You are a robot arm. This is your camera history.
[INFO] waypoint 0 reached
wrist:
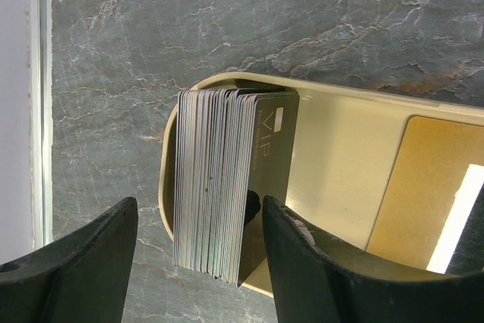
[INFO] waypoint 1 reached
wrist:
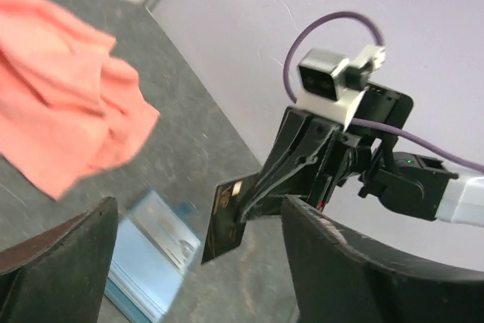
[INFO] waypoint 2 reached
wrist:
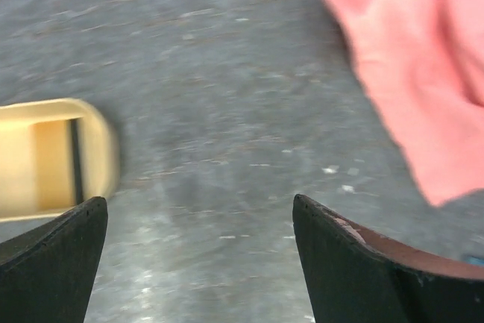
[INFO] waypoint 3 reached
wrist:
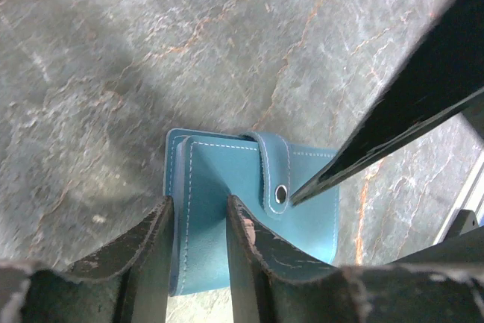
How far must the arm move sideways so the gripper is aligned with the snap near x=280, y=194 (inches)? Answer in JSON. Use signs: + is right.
{"right_in": 1.6}
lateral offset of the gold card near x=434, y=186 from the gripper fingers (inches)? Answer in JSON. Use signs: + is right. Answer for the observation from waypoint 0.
{"right_in": 4.4}
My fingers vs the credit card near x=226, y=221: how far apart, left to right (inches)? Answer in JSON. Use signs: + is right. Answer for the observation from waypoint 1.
{"right_in": 0.9}
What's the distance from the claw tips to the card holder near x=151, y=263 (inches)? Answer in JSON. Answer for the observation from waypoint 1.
{"estimate_in": 8.6}
